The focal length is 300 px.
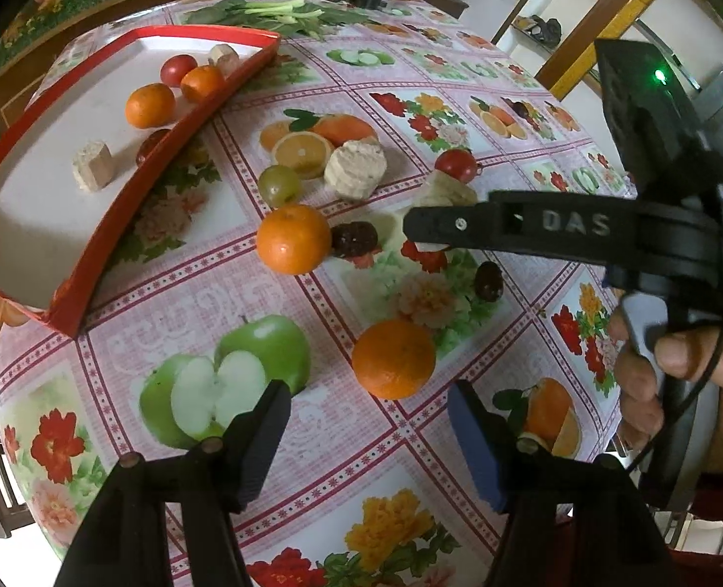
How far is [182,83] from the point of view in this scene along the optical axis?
0.505ft

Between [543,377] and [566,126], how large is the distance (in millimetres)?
473

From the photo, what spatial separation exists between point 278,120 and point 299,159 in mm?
46

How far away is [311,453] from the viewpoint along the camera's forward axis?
11.9cm

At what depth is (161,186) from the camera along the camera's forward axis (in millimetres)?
146

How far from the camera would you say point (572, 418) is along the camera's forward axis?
6.17 inches

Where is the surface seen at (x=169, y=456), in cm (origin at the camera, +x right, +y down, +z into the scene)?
(-8.4, 6.9, 9.8)

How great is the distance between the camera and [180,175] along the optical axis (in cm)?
15.3

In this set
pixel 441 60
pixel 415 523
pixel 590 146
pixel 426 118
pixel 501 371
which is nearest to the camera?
pixel 415 523

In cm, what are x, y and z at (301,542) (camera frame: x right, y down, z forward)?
(-2.8, 11.0, 9.9)

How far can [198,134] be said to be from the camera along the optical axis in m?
0.168

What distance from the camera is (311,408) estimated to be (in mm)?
128

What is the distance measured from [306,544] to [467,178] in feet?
0.784

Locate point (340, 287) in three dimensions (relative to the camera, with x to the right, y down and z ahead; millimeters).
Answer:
(-11, -3, 156)

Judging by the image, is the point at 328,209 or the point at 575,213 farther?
the point at 328,209

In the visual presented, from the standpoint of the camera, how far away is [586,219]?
0.065m

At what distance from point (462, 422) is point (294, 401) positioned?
73 mm

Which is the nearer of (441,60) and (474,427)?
(474,427)

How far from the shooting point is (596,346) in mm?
194

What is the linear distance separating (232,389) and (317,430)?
0.042m

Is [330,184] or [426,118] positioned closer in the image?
[330,184]

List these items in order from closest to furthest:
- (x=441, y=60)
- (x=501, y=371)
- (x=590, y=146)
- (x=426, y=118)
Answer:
(x=501, y=371) → (x=426, y=118) → (x=441, y=60) → (x=590, y=146)
